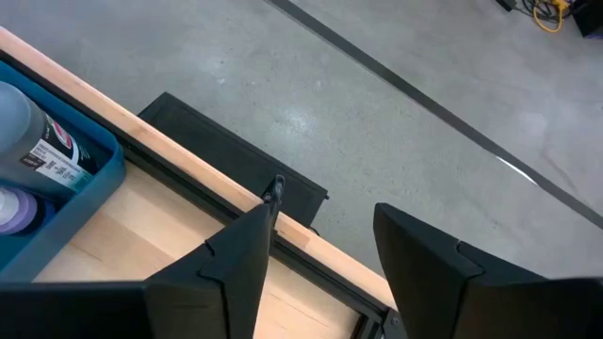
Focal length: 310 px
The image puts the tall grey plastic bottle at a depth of 20.2 centimeters.
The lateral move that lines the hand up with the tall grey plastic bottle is 17.8 centimeters left.
